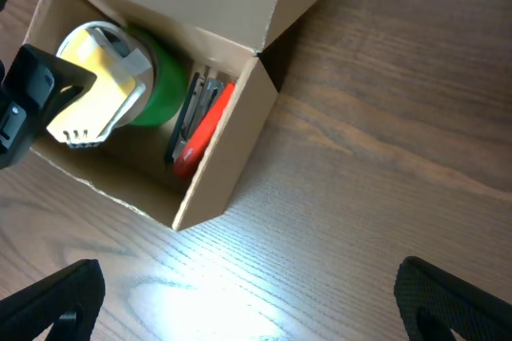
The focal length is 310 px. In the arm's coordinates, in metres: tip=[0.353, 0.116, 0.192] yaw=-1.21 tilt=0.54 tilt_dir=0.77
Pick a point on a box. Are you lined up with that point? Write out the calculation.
Box: pixel (218, 30)
Where the gripper would land: (298, 218)
Offset right in the image ≈ -0.043 m
Offset up in the image ≈ 0.135 m
Image right, in the arm's axes = (cos(yaw), sin(yaw)) = (cos(-1.21), sin(-1.21)) = (0.353, -0.936)
Image up, in the arm's axes = (-sin(yaw), cos(yaw)) = (0.936, 0.353)
Move = offset right × image right + offset up × image up = -0.043 × (0.353, -0.936) + 0.135 × (0.936, 0.353) = (0.111, 0.088) m
Target = tip + move = (0.353, 0.116) + (0.111, 0.088) = (0.464, 0.204) m
Distance to move = √(0.111² + 0.088²) = 0.142 m
Lined up (within 0.02 m)? 0.142 ≥ 0.02, so no
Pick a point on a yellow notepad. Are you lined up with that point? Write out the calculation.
Yellow notepad: pixel (79, 123)
Where the gripper would land: (298, 218)
Offset right in the image ≈ -0.147 m
Offset up in the image ≈ 0.075 m
Image right, in the arm's axes = (cos(yaw), sin(yaw)) = (cos(-1.21), sin(-1.21)) = (0.353, -0.936)
Image up, in the arm's axes = (-sin(yaw), cos(yaw)) = (0.936, 0.353)
Move = offset right × image right + offset up × image up = -0.147 × (0.353, -0.936) + 0.075 × (0.936, 0.353) = (0.018, 0.164) m
Target = tip + move = (0.353, 0.116) + (0.018, 0.164) = (0.371, 0.280) m
Distance to move = √(0.018² + 0.164²) = 0.165 m
Lined up (within 0.02 m)? 0.165 ≥ 0.02, so no
